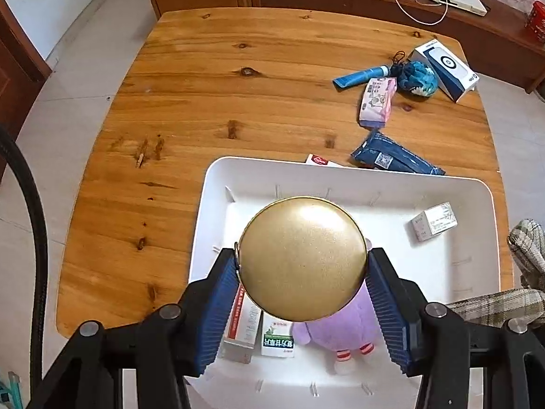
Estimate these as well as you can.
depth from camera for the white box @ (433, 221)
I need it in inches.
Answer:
12in
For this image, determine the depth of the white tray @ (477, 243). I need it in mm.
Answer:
272mm
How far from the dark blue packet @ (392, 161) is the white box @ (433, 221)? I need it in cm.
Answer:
9cm
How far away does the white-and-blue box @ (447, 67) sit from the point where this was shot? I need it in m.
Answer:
0.41m
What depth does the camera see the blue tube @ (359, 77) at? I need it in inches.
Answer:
16in
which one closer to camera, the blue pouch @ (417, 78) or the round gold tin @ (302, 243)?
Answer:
The round gold tin
